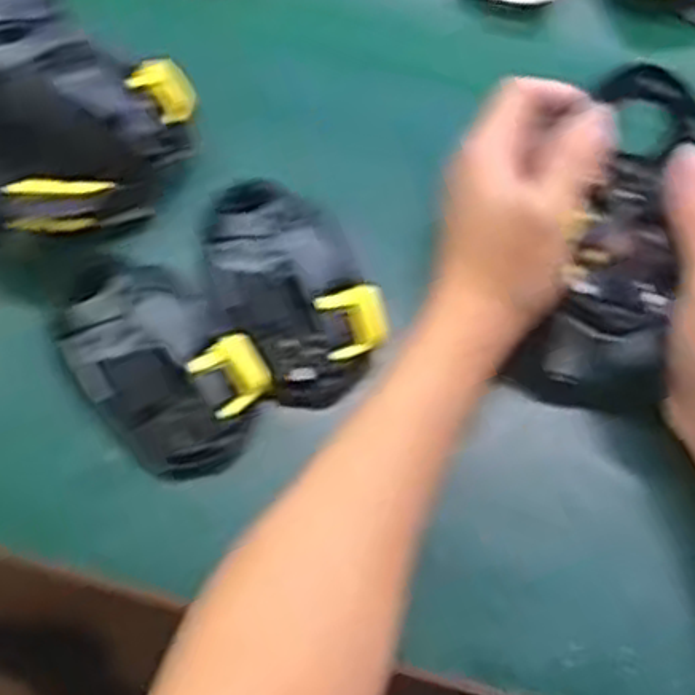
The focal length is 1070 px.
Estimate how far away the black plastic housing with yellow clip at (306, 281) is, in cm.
51.2
